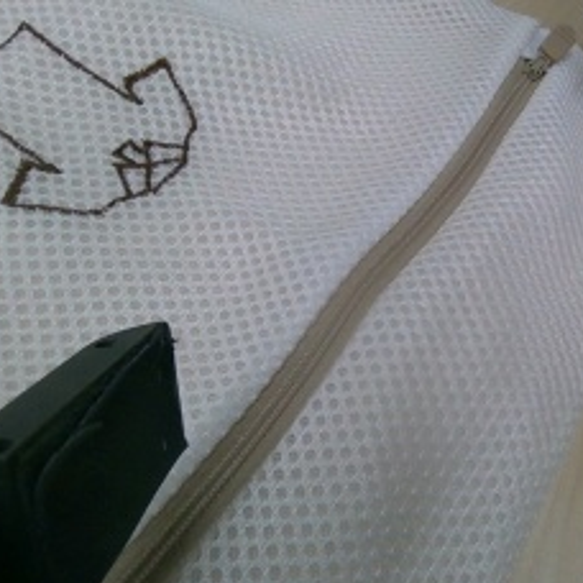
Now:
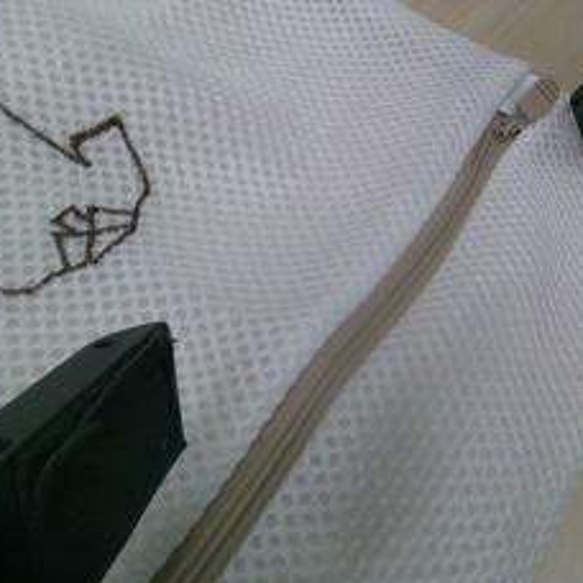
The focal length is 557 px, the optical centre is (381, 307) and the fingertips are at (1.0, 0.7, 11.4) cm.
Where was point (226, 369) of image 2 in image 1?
[274, 281]
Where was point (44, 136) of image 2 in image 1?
[101, 78]
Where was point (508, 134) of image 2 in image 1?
[538, 73]
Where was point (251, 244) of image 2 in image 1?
[291, 174]
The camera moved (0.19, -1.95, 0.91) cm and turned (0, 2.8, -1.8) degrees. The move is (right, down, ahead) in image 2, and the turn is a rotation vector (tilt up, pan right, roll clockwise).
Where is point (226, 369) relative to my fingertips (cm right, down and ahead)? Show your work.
Match in image 1: (274, 281)
Lens distortion: small
Without the rotation = (274, 281) rotated by (0, -2.8, 1.8) degrees = (246, 277)
Disparity in y = 277 - 369 = -92 px
Pixels from centre = 277 - 307 = -30 px
Depth = (focal length × move down - pixels from centre × move ahead) / disparity = (557 × (-1.95) - (-30) × 0.91) / (-92) = (-1086.15 - (-27.3)) / (-92) = -1058.85 / (-92) = 11.5 cm
Right of the camera = (x - centre x) × depth / focal length = (226 - 381) × 11.5 / 557 = -3.2 cm
Down from the camera = (y - centre y) × depth / focal length = (369 - 307) × 11.5 / 557 = 1.3 cm
From the fingertips = (right, down, depth) - fingertips = (-3.2, 1.3, 11.5) - (1.0, 0.7, 11.4) = (-4.2, 0.6, 0.1) cm
Between the fingers? maybe
